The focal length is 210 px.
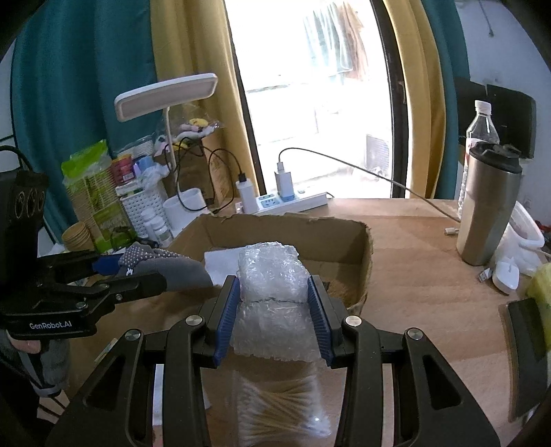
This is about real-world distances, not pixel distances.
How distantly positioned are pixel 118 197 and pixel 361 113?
1.579 meters

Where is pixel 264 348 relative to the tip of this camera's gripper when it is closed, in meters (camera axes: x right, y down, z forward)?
(-0.005, 0.029, -0.029)

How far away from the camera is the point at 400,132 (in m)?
0.918

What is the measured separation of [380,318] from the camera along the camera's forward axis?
19.8 cm

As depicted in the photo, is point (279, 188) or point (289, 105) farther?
point (289, 105)

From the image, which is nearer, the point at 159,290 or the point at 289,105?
the point at 159,290

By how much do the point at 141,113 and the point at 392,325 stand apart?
0.414 m

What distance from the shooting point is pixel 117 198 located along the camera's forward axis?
15.64 inches

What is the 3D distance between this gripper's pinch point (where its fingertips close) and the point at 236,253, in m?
0.197

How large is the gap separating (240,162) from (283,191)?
21.1 cm

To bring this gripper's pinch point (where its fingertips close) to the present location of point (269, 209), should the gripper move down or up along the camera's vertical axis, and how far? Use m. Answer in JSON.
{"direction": "up", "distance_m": 0.067}

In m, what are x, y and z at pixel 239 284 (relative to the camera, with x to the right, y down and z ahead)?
(-0.018, 0.033, 0.115)

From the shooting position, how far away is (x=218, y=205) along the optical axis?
51.7 centimetres

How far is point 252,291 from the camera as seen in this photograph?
111 mm

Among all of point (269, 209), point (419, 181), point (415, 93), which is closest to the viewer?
point (269, 209)

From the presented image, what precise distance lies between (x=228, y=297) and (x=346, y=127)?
170.3cm

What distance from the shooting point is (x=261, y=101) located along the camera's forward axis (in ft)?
5.189

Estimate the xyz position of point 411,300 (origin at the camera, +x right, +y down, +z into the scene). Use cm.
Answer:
(16.6, 9.0, 20.3)

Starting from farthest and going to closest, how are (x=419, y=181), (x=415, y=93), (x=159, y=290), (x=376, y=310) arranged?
(x=419, y=181) → (x=415, y=93) → (x=376, y=310) → (x=159, y=290)

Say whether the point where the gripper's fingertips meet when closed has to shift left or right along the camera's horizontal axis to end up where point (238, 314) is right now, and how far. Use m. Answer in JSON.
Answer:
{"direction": "left", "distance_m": 0.020}

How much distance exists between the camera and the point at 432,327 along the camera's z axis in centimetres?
16.3

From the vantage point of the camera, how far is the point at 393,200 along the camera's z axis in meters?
0.393

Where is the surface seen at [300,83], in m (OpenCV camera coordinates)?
(0.223, -1.122, 1.397)

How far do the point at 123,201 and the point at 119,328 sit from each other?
0.280 meters

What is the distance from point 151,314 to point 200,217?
0.576 feet

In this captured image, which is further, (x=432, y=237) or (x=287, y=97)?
(x=287, y=97)

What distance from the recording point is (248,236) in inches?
12.69
